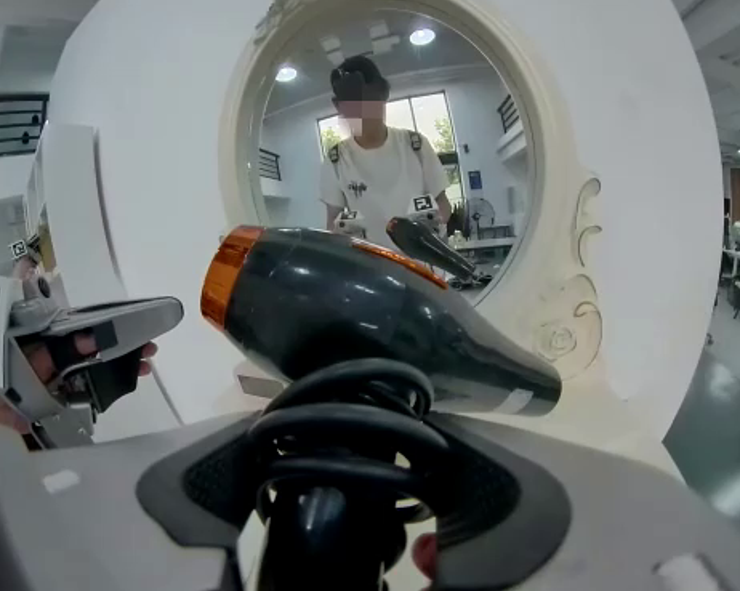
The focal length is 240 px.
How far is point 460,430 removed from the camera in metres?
0.085

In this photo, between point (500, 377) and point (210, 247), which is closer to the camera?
point (500, 377)

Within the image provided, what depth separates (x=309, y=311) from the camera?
9.2 centimetres

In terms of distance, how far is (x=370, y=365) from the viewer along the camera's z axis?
0.287ft

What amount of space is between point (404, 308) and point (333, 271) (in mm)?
32

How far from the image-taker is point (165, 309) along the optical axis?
6.11 inches

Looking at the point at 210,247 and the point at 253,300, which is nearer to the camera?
the point at 253,300

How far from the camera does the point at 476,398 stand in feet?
0.374

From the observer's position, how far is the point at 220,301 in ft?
0.301

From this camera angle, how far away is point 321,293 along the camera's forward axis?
0.091m

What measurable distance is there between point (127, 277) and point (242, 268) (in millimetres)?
1164

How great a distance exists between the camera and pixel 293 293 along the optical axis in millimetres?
91

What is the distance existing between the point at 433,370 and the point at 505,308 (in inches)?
11.01

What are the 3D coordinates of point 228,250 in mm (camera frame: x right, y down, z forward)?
(-62, -20, 94)

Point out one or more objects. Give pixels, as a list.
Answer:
- coiled cord (341, 412)

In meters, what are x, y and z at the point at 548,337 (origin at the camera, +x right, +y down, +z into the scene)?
(0.273, 0.063, 0.326)

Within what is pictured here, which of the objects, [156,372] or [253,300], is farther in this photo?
[156,372]

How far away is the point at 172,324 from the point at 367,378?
0.180 metres
